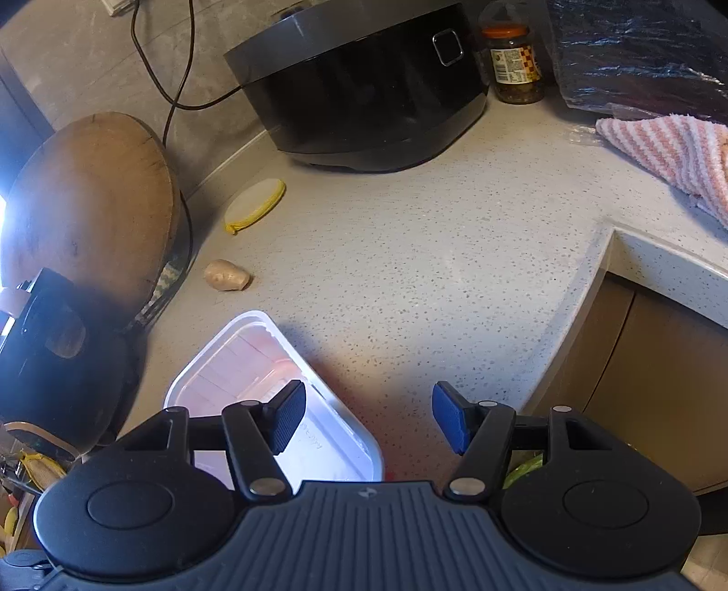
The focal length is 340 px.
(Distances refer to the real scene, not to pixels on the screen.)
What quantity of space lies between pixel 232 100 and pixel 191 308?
1.326ft

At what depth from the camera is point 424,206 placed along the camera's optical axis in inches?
12.84

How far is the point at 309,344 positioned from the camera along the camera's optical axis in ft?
0.913

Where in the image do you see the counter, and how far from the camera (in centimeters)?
(432, 273), 27.0 centimeters

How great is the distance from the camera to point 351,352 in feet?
0.844

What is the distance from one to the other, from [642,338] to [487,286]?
9.01 inches

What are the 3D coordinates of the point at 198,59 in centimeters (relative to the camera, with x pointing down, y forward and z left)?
(-43.9, 42.5, 30.5)

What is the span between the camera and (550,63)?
0.335 meters

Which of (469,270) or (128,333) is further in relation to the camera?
(128,333)

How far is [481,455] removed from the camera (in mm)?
66

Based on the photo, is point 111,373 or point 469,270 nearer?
point 469,270

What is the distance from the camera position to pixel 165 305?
1.411 feet

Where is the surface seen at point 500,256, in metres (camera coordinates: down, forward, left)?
(-0.040, 0.253, -0.103)

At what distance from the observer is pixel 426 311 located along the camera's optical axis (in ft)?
0.823

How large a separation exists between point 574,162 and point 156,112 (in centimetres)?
61.8

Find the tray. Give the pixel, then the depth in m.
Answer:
[244, 365], 0.254 m

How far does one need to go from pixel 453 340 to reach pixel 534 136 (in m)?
0.284

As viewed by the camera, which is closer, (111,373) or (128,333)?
(111,373)

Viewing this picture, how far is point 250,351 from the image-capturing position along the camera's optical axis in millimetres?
251
